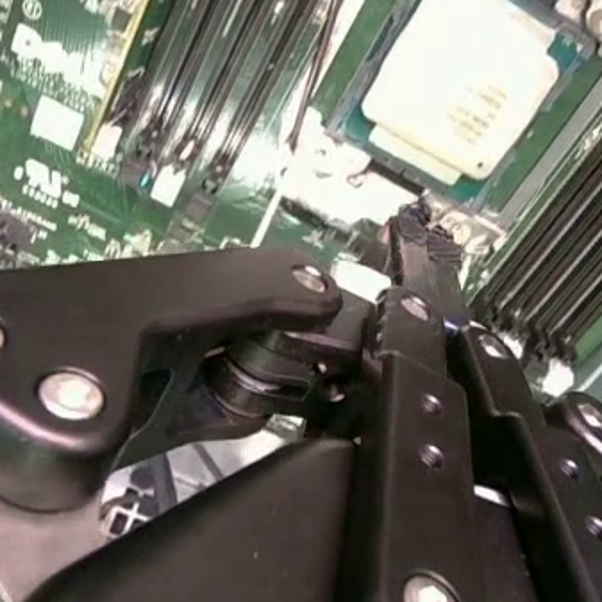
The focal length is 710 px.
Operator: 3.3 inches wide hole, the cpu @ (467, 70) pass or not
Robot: Yes.
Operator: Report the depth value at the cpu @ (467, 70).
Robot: The camera is 7.3 inches from the cpu @ (467, 70).
